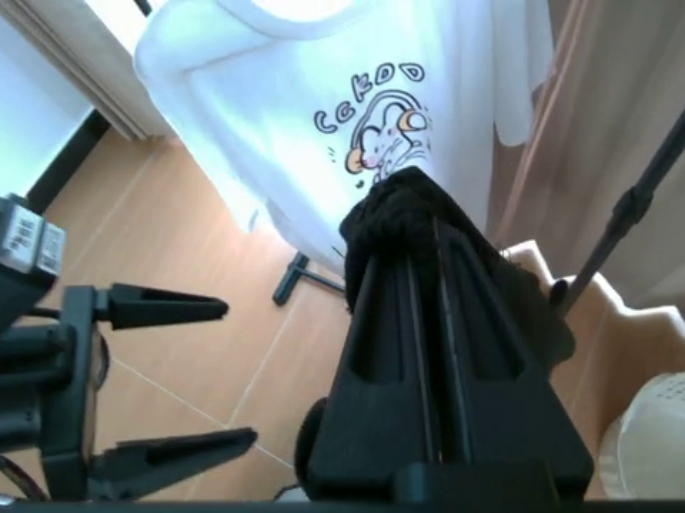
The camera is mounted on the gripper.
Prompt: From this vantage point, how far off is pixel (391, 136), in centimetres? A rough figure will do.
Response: around 72 centimetres

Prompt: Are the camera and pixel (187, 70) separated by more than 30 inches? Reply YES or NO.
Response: NO

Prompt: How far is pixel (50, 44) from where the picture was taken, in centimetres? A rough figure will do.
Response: around 132 centimetres

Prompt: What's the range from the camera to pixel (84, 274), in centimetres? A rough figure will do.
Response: around 167 centimetres

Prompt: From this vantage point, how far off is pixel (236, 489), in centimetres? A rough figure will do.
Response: around 131 centimetres

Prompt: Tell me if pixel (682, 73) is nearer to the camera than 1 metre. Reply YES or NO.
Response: YES

